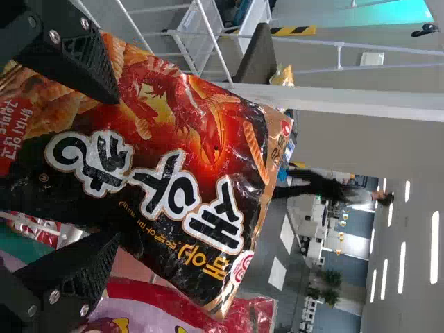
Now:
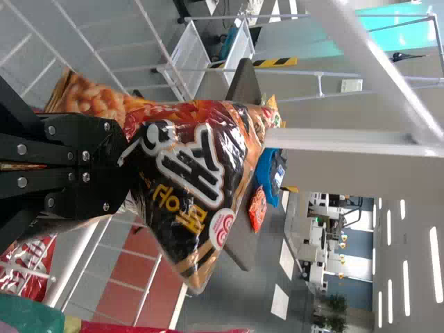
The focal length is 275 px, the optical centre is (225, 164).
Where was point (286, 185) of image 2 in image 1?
[294, 161]
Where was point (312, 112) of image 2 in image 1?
[328, 86]
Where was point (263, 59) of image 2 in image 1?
[280, 26]
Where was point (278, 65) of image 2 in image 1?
[295, 34]
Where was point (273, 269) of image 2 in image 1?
[273, 243]
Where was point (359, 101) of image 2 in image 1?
[378, 76]
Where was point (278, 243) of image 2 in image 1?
[280, 218]
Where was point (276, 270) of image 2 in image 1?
[276, 244]
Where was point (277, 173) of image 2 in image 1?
[287, 148]
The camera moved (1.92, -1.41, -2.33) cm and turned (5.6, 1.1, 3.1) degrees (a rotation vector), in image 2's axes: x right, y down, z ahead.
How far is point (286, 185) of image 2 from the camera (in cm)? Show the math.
In image 1: (294, 161)
Lens distortion: small
Without the rotation = (294, 161) rotated by (-5.6, -1.1, -3.1) degrees = (289, 184)
Parallax in x = 289 - 286 = 3 px, too small to triangulate
Estimated depth: about 226.1 cm
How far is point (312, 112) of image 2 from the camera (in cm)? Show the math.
In image 1: (328, 86)
Lens distortion: small
Without the rotation = (328, 86) rotated by (-5.6, -1.1, -3.1) degrees = (316, 110)
Parallax in x = 316 - 312 = 4 px, too small to triangulate
Estimated depth: about 170.5 cm
